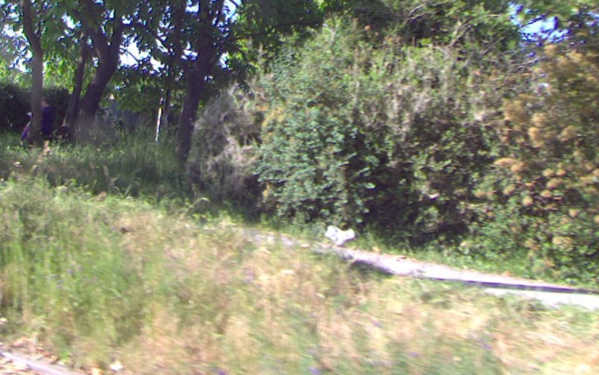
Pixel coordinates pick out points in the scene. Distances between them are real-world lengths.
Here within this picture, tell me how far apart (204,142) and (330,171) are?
215cm

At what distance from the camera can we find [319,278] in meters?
5.39

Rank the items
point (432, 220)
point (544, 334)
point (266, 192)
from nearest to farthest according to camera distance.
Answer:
point (544, 334)
point (432, 220)
point (266, 192)

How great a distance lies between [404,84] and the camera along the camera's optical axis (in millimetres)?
9408

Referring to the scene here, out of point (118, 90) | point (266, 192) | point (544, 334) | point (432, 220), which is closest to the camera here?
point (544, 334)

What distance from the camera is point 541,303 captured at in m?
6.66

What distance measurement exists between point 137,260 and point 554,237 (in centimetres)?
551

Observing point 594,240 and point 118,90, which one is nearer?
point 594,240

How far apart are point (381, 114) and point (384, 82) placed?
0.51 meters

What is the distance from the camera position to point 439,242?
31.5 feet

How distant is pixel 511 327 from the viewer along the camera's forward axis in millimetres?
5764

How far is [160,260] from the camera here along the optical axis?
5062 millimetres

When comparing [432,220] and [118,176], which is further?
[118,176]

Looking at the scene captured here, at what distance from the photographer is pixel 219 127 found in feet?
34.4

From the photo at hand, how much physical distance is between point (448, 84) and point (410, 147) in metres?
0.90

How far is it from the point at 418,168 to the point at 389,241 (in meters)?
0.96

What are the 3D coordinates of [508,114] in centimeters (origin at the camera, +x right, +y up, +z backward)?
(241, 84, -913)

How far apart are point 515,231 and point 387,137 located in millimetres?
1822

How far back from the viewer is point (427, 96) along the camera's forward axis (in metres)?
9.21

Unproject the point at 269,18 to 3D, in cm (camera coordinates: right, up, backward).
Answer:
(-70, 366, -1645)

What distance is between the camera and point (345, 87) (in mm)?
9588

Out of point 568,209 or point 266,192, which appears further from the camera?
point 266,192

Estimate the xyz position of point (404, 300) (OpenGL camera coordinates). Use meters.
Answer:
(0.72, -0.77, -5.45)
